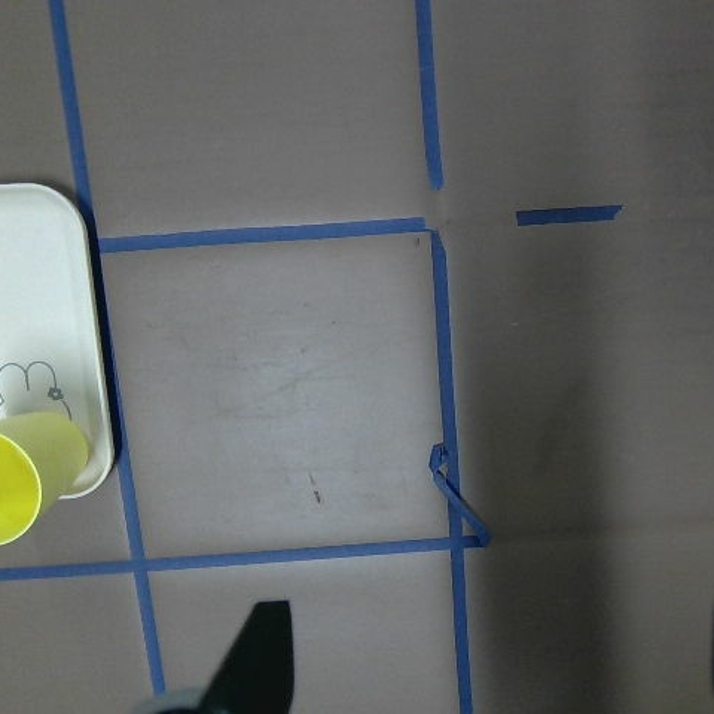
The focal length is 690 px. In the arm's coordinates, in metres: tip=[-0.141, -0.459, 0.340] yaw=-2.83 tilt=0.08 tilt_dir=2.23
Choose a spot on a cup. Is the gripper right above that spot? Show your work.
Cup: pixel (30, 457)
Going straight down, the gripper lands at: (457, 355)
Offset right in the image ≈ -0.265 m
Offset up in the image ≈ -0.045 m
Image right, in the arm's axes = (cos(yaw), sin(yaw)) = (cos(-2.83), sin(-2.83)) = (-0.952, -0.307)
Image up, in the arm's axes = (-sin(yaw), cos(yaw)) = (0.307, -0.952)
Move = offset right · image right + offset up · image up = -0.265 · (-0.952, -0.307) + (-0.045) · (0.307, -0.952) = (0.238, 0.124) m
Target = tip + move = (-0.141, -0.459) + (0.238, 0.124) = (0.097, -0.335) m
Distance to move = √(0.238² + 0.124²) = 0.268 m
Lined up (within 0.02 m)? 0.268 ≥ 0.02, so no
